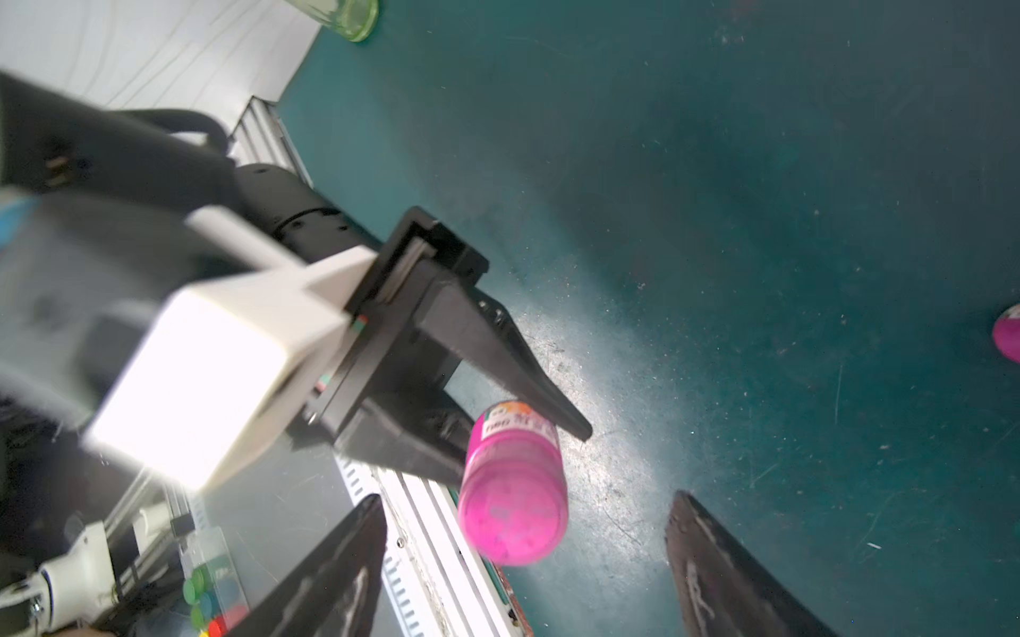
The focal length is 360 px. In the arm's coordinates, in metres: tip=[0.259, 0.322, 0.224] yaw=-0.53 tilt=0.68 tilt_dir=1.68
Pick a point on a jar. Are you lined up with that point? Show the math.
Jar: pixel (513, 485)
Going straight down, the gripper lands at: (538, 498)
Error right in the picture ≈ -0.006 m
Error up in the picture ≈ 0.003 m
Picture right, in the arm's axes = (cos(yaw), sin(yaw)) = (cos(-0.53), sin(-0.53)) = (0.863, -0.506)
Picture up, in the arm's axes = (-sin(yaw), cos(yaw)) = (0.506, 0.863)
Move = error right × picture right + error up × picture up = -0.006 × (0.863, -0.506) + 0.003 × (0.506, 0.863) = (-0.004, 0.006) m
Goal = tip + move = (0.259, 0.322) + (-0.004, 0.006) = (0.255, 0.328) m
Length of the move = √((-0.004)² + 0.006²) = 0.007 m
Lined up (within 0.02 m)? 0.007 < 0.02, so yes
